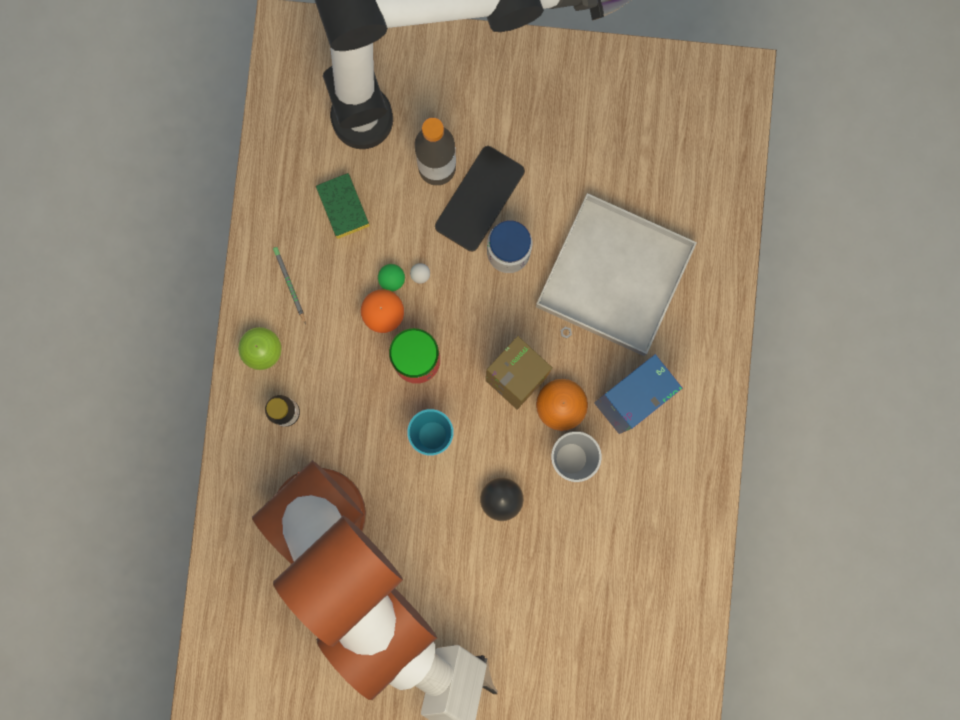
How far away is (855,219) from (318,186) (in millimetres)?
1294

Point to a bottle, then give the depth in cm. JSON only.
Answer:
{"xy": [435, 153], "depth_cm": 200.5}

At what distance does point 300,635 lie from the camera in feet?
6.892

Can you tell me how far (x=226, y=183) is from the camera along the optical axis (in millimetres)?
2911

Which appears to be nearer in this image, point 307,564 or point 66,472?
point 307,564

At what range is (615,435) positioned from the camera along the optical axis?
2.133 m

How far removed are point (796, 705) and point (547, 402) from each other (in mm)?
1119

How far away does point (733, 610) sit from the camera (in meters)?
2.829

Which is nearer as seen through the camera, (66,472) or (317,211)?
(317,211)

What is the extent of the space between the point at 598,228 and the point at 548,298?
136 millimetres

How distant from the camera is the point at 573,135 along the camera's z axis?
217.8 centimetres

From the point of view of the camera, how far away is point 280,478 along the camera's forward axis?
2.124 metres

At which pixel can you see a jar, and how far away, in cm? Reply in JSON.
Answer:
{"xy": [509, 246], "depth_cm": 206.0}

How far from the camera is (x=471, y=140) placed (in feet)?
7.142

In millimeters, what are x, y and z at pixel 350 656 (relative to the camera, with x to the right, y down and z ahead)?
(-164, 376, 1753)

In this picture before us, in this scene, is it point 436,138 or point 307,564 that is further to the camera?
point 436,138

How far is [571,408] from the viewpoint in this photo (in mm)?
2065

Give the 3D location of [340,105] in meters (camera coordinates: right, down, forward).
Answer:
(-0.203, -0.370, 2.006)

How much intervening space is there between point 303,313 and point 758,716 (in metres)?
1.336
